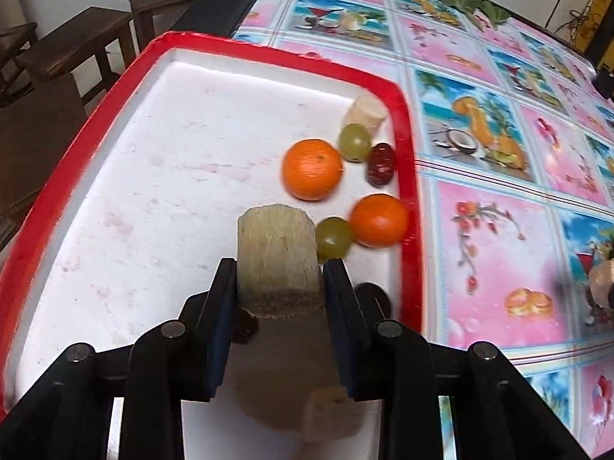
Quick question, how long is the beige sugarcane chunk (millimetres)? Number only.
42
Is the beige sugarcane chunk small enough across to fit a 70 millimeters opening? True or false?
True.
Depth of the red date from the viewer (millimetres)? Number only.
207
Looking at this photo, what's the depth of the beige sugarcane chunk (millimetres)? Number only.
111
